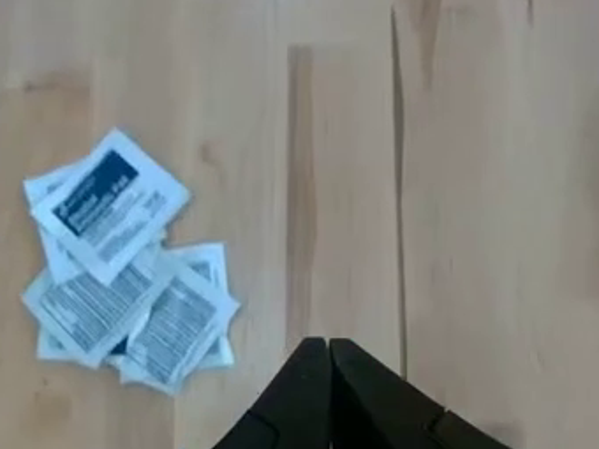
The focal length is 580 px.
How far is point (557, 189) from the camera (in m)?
0.217
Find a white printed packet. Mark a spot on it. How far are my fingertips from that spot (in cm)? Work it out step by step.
Where the fingertips would meet: pixel (340, 373), depth ≈ 10.9 cm
White printed packet: pixel (104, 213), depth ≈ 23.7 cm
Forward = object depth − fingertip depth = 23.7 − 10.9 = 12.8 cm
Right of the fingertips ≈ -8.5 cm
Down from the fingertips ≈ -4.4 cm
Total distance = √(forward² + right² + down²) = √(12.8² + (-8.5)² + (-4.4)²) = 16.0 cm
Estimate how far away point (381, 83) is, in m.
0.233
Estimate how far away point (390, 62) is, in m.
0.234
